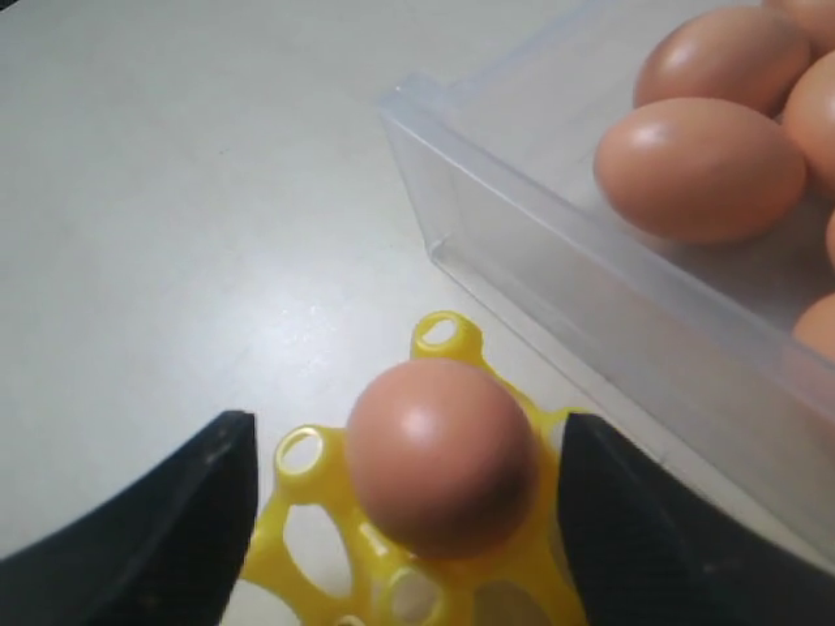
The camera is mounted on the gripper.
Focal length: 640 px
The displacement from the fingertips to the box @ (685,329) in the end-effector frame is six centimetres to the right, two centimetres up and two centimetres forward.
